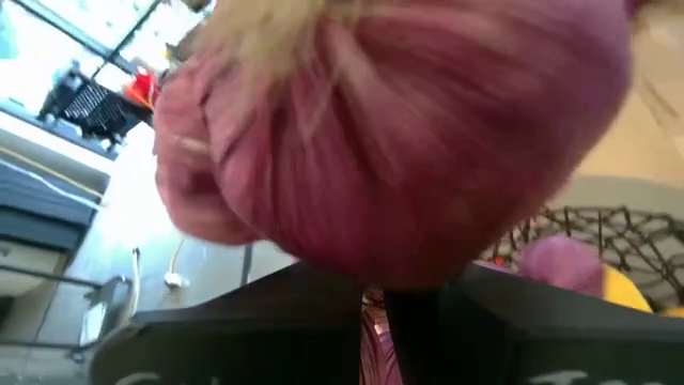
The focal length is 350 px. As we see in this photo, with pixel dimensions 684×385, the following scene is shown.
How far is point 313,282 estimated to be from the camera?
0.209 ft

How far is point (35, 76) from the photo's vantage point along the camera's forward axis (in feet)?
7.100

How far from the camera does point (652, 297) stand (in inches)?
13.14

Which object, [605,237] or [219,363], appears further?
[605,237]

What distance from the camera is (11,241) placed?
2.042 meters

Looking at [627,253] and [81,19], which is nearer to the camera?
[627,253]

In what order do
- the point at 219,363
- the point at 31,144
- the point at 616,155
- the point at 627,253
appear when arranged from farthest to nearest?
the point at 31,144
the point at 616,155
the point at 627,253
the point at 219,363

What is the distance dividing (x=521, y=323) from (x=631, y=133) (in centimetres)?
50.8

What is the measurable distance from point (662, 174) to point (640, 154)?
0.113ft

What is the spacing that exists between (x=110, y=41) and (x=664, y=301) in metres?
3.033

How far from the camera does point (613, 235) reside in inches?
14.34

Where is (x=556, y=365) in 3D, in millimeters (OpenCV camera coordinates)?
(26, 21, 42)

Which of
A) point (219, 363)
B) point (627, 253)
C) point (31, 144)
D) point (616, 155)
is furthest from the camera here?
point (31, 144)

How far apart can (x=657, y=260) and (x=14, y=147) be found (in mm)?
2929

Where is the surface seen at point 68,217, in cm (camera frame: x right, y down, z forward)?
(-177.0, 13.6, 219.5)

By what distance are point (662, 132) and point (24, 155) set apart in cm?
290.2

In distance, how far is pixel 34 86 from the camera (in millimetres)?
2162

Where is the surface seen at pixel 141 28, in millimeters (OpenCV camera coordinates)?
(-1390, -1149, 2342)

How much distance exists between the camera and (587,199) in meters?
0.417

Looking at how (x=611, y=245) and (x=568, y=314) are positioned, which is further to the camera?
(x=611, y=245)

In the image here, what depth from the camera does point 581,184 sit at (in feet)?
1.409

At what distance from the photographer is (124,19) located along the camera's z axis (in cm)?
240.1

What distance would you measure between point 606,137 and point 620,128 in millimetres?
17
